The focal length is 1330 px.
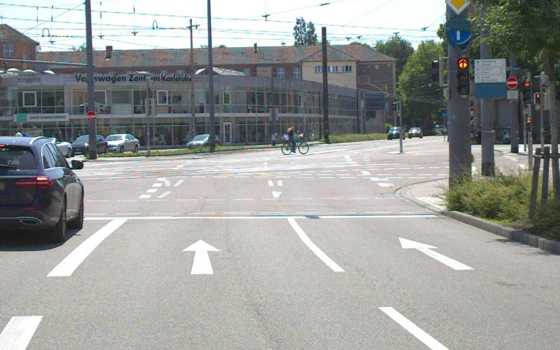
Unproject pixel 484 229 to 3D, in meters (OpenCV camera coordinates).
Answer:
(3.31, 0.89, 21.52)

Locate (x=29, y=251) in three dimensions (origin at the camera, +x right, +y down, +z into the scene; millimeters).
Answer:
(-3276, 990, 17306)

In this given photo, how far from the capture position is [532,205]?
23.0m

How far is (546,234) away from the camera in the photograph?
63.1 ft

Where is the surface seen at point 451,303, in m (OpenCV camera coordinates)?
(1.54, 1.15, 11.99)

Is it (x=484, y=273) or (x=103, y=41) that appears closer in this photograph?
(x=484, y=273)

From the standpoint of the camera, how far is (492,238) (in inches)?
778

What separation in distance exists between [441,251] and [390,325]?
7.08 metres

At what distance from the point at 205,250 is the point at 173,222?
5690mm

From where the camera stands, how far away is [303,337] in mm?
10113

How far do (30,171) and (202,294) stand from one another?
5.83m

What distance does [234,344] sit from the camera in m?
9.76

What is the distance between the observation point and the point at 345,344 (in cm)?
985

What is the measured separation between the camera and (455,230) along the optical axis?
70.9 feet

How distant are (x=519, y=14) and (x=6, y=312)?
11.7m

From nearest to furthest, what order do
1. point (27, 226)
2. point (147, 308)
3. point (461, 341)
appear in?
point (461, 341) → point (147, 308) → point (27, 226)

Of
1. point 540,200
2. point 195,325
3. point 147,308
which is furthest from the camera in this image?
point 540,200

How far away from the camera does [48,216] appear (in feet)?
57.6

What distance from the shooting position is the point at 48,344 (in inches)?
378

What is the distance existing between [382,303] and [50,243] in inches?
303

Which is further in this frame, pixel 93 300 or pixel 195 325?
pixel 93 300

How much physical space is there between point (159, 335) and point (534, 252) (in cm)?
844
